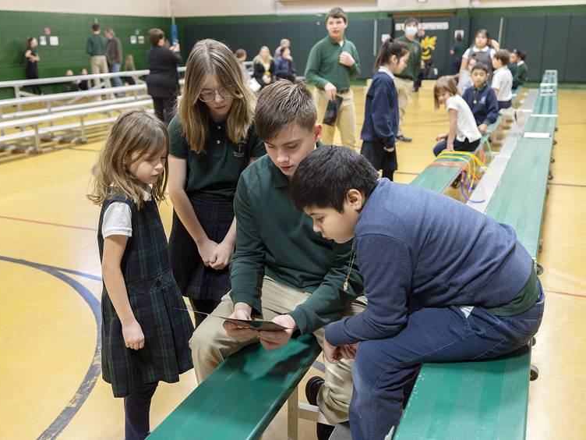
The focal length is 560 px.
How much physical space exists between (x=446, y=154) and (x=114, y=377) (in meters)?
4.33

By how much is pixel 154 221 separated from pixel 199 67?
63cm

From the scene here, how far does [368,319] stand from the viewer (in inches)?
64.2

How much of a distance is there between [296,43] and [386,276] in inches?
741

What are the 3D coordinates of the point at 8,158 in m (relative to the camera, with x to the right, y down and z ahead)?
(-4.28, -0.92, 8.42)

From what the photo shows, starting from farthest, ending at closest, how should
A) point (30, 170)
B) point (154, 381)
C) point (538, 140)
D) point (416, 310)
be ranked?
point (30, 170) → point (538, 140) → point (154, 381) → point (416, 310)

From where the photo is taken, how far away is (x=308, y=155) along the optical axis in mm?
1629

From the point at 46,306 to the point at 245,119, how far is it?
2088mm

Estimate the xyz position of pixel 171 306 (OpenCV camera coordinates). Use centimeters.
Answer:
(-46, 33, 214)

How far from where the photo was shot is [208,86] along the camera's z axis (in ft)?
7.34

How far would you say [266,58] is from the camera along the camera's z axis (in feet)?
39.8

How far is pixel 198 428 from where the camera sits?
5.34 feet

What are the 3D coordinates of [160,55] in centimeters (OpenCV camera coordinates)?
(-205, -254, 867)

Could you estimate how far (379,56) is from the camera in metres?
5.56

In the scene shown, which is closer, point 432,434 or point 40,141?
point 432,434

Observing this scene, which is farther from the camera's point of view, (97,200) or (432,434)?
(97,200)

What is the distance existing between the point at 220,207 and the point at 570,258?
317 cm

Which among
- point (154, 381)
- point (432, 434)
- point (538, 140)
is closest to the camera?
point (432, 434)

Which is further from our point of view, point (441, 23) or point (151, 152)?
point (441, 23)

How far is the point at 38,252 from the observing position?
4.57 meters

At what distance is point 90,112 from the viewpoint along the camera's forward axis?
9.60 m

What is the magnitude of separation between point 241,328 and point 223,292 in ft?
2.37

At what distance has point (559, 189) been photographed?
641 cm
